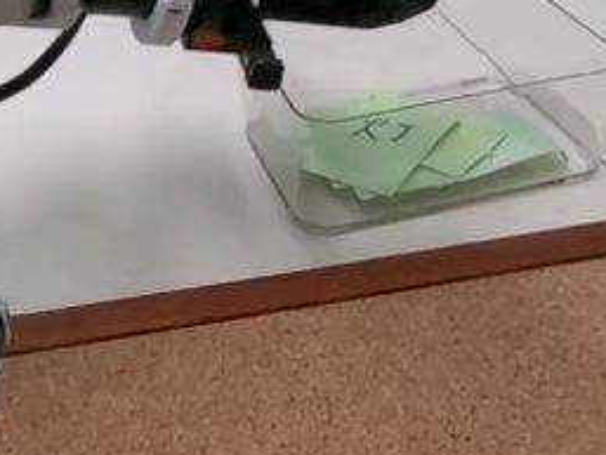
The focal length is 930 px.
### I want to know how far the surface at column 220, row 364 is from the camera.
31.1 cm.

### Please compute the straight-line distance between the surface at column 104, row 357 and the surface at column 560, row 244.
17.7 cm.

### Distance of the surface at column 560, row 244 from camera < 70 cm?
Yes.

